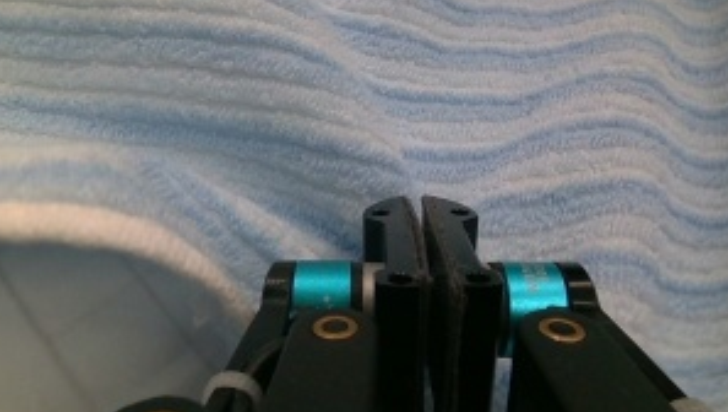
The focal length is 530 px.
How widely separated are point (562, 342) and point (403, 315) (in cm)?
2.2

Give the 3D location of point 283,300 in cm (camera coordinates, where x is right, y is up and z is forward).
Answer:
(-1.2, -1.4, 7.9)

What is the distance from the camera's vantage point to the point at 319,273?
0.082m

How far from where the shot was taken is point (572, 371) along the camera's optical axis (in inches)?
2.48

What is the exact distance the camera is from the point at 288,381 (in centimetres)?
6.0

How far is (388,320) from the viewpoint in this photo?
0.250 ft

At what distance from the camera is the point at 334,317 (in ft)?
0.237

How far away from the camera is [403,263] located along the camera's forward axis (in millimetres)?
80

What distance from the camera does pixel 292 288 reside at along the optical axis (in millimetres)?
80

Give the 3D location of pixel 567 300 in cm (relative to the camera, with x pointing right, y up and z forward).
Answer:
(3.0, -1.4, 7.9)

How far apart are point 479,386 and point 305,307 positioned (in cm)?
2.8

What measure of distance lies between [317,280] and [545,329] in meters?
0.033

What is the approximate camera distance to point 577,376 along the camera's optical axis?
62 millimetres

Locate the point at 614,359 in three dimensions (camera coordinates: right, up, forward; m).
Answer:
(0.031, -0.019, 0.065)

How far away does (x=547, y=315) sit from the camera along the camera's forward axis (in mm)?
74
